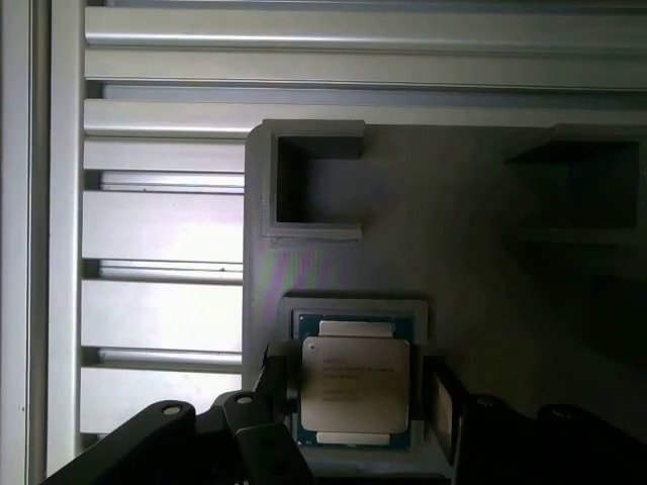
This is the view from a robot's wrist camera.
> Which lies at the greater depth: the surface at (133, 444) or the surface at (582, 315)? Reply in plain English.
The surface at (582, 315) sits farther back.
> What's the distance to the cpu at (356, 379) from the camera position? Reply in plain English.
The camera is 15.4 cm from the cpu at (356, 379).
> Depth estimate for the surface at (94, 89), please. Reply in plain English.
I'd estimate 17.7 cm.
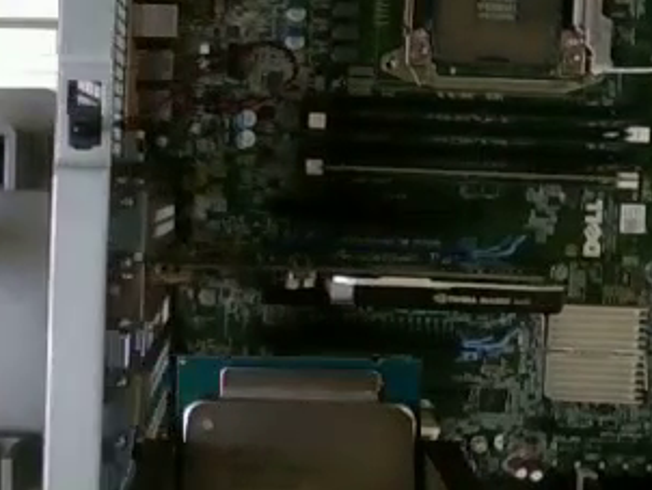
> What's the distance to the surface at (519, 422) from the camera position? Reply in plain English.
The camera is 41.4 cm from the surface at (519, 422).
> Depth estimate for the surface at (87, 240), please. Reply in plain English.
I'd estimate 24.2 cm.
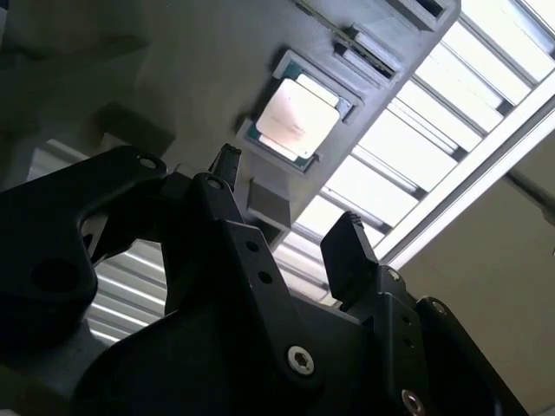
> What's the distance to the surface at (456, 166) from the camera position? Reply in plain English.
The camera is 25.5 cm from the surface at (456, 166).
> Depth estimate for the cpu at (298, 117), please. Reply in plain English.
I'd estimate 21.1 cm.
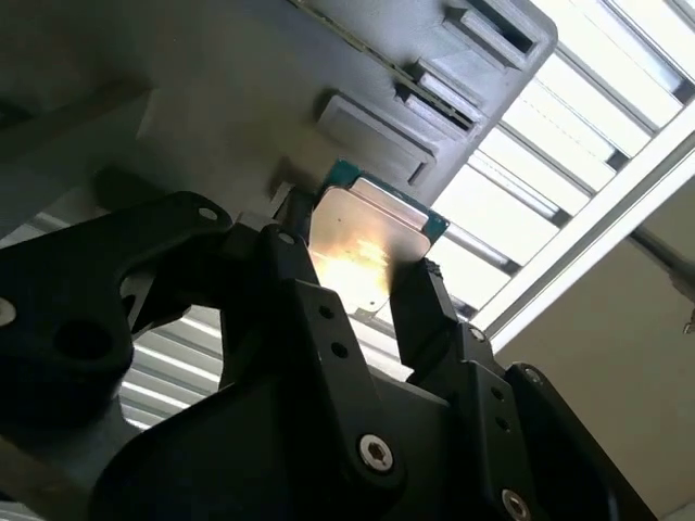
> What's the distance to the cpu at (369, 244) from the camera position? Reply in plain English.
The camera is 14.5 cm from the cpu at (369, 244).
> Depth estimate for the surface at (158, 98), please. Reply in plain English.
I'd estimate 19.6 cm.
